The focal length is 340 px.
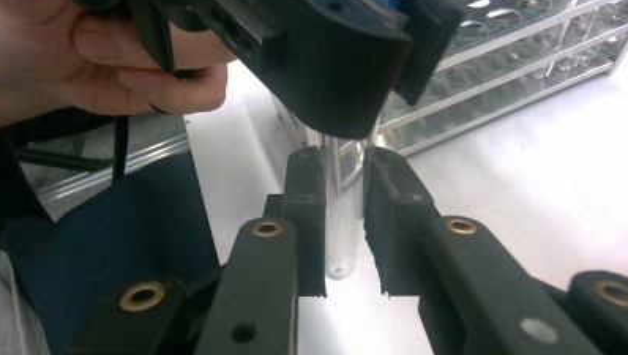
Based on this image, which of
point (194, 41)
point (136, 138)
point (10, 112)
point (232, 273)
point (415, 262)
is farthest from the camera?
point (136, 138)

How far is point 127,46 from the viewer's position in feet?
0.423

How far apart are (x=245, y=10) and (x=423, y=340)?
0.163m

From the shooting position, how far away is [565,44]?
22.1 centimetres

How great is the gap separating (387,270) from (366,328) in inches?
4.16

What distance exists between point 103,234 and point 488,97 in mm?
313

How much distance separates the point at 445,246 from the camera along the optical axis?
0.066 m

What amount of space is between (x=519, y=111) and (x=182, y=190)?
284 millimetres

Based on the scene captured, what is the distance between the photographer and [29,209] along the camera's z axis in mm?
372

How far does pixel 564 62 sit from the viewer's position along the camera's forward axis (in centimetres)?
23.9

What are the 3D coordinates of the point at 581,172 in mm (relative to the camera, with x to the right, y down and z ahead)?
(165, -3, 208)

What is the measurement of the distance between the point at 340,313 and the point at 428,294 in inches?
4.46

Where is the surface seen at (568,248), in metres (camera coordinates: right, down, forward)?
(0.137, 0.038, 0.180)

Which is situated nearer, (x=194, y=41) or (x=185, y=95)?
(x=194, y=41)

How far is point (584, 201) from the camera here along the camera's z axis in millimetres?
196

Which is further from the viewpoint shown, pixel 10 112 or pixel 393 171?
pixel 10 112

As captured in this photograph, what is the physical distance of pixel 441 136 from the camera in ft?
0.764

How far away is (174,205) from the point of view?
30.0 centimetres

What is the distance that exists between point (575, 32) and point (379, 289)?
0.211 m

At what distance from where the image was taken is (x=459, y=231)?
0.233 ft

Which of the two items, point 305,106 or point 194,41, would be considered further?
point 194,41

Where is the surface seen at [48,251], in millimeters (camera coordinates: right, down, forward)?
(-214, 60, 276)

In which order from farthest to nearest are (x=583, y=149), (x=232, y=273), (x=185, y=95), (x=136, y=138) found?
(x=136, y=138) → (x=583, y=149) → (x=185, y=95) → (x=232, y=273)
